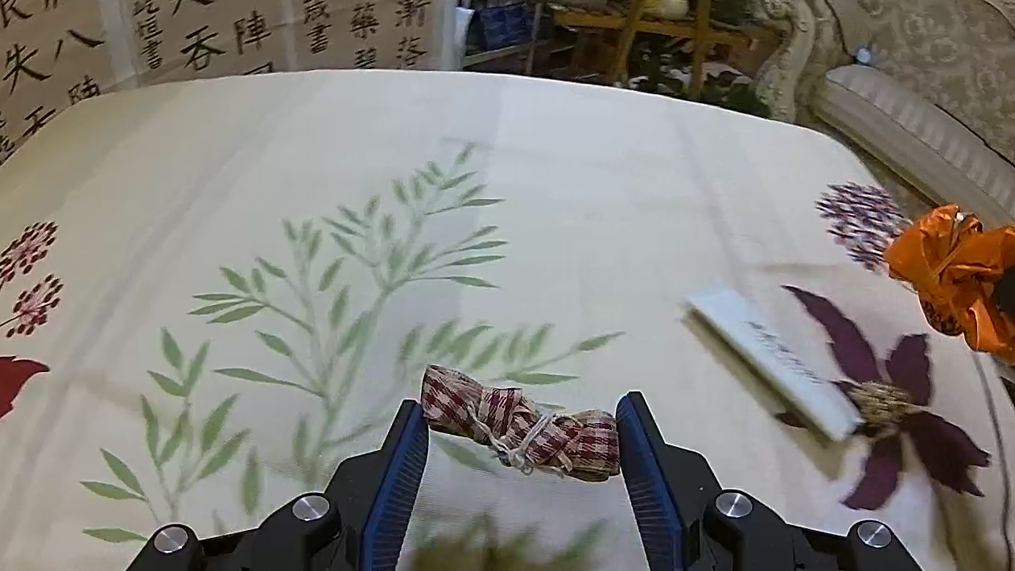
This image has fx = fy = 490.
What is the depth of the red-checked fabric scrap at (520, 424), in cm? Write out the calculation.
Physical size ≈ 1.7 cm
Opposite edges: (509, 466), (528, 399)
Size in pixels = √((528 − 509)² + (466 − 399)²) = 70 px
Depth = focal length × physical size / size in pixels = 490 × 1.7 / 70 = 11.9 cm
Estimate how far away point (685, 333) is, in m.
0.20
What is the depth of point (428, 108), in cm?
30.7
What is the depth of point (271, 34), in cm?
67.5
